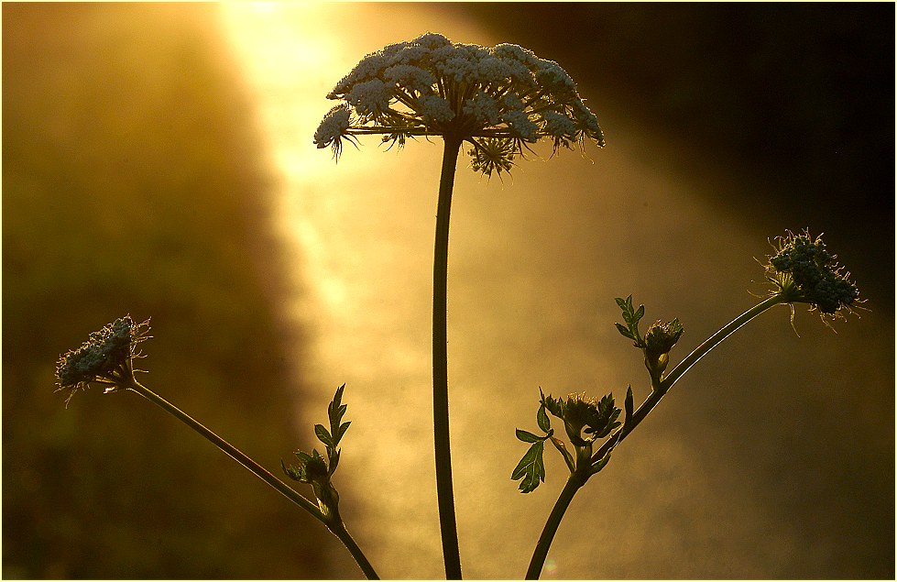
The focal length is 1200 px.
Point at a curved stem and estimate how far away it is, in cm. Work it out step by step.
Pixel: (683, 369)
Opposite edges: (592, 455), (781, 294)
Apparent size = √((781 - 592)² + (455 - 294)²) = 248 px
Real size ≈ 6.3 cm
Depth = focal length × real size / apparent size = 1200 × 6.3 / 248 = 30.5 cm
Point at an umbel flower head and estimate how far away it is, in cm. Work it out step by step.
Pixel: (460, 99)
Opposite edges: (328, 96), (592, 113)
Apparent size = √((592 - 328)² + (113 - 96)²) = 265 px
Real size ≈ 6.9 cm
Depth = focal length × real size / apparent size = 1200 × 6.9 / 265 = 31.2 cm
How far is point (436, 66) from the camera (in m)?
0.31
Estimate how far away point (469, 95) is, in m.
0.31
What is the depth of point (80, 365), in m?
0.32
